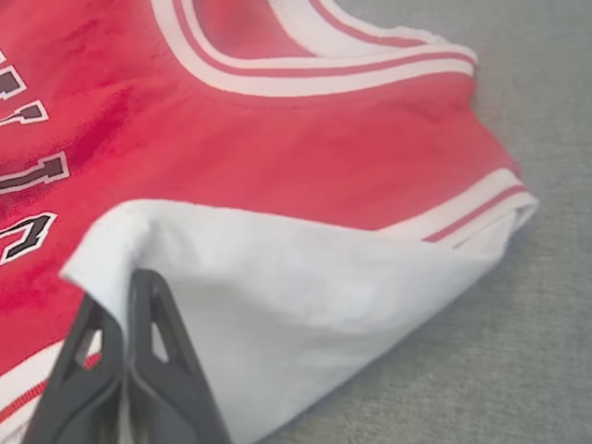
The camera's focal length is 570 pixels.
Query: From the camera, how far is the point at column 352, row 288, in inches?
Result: Roughly 5.3 inches
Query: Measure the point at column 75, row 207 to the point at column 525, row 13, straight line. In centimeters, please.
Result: Roughly 18.2 centimeters
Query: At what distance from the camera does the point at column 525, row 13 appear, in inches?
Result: Roughly 9.5 inches
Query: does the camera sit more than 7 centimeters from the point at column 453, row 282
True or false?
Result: True
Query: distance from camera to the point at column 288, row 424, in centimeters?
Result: Roughly 14.6 centimeters
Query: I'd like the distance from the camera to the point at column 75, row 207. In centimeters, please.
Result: Roughly 20.7 centimeters
